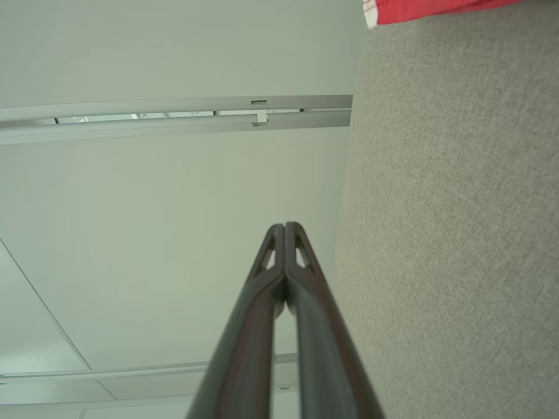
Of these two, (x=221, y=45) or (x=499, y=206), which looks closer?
(x=499, y=206)

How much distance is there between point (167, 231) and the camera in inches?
25.49

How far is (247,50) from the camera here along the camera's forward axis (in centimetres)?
50.9

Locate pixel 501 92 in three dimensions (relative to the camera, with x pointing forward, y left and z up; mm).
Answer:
(155, -122, 64)

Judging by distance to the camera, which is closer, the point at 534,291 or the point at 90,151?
the point at 534,291

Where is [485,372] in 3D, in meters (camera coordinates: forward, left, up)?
(0.173, -0.126, -0.099)

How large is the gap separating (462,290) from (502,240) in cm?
4.9

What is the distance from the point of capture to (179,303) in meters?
0.762

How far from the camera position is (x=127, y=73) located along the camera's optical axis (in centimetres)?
50.2

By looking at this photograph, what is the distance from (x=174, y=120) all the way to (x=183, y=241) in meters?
0.274

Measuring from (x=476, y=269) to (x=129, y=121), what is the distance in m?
0.580

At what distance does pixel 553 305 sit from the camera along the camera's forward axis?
0.432 ft

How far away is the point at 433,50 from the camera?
213 millimetres

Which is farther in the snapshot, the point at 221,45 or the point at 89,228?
the point at 89,228

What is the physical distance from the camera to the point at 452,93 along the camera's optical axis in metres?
0.195

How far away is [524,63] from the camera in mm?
140

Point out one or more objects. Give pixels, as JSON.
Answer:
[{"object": "garment", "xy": [428, 9]}]
